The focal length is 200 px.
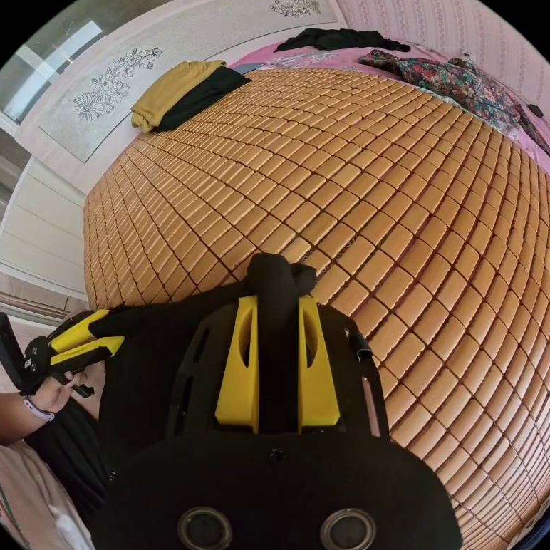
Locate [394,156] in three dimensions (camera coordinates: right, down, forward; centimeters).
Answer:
(13.4, -14.0, 18.5)

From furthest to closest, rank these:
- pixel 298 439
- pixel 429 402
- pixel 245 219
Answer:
pixel 245 219 > pixel 429 402 > pixel 298 439

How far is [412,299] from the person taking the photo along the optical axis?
0.137m

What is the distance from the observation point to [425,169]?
0.553 ft

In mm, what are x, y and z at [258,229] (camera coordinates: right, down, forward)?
(-17, -46, 199)

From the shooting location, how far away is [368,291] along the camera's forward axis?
15.0cm

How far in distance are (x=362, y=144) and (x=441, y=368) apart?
0.811 ft

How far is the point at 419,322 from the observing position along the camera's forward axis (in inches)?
5.13

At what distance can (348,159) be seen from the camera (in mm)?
200

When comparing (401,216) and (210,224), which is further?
(210,224)

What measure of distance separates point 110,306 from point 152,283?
10.7cm

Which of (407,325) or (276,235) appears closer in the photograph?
(407,325)

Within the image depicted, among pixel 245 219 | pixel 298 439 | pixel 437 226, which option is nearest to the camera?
pixel 298 439

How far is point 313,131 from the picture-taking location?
233 mm

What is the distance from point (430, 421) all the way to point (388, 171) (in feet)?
0.783

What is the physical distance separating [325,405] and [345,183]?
0.200m

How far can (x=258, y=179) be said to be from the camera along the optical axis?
0.226m

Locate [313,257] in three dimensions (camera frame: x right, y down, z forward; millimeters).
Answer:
(33, -15, 172)

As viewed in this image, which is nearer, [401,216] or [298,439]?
[298,439]

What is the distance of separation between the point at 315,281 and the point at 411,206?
0.399ft

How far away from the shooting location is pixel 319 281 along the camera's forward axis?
163 mm

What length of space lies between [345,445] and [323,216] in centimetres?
17.7

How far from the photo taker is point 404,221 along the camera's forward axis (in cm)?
15.8
